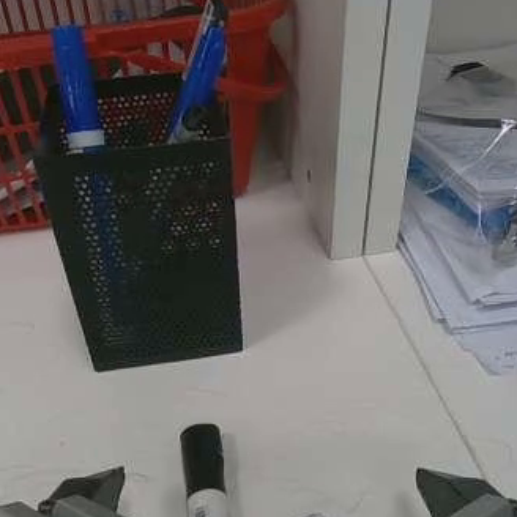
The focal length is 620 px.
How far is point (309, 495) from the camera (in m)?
0.239
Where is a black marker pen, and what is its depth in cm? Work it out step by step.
Location: (202, 440)
Endpoints: (184, 481), (223, 477)
Span in pixels = sqrt((223 - 184)**2 + (481 - 477)**2) = 39 px
True span ~ 1.5 cm
Depth = focal length * true span / span in pixels = 620 * 1.5 / 39 = 23.8 cm
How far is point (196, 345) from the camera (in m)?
0.288
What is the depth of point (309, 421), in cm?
26.5
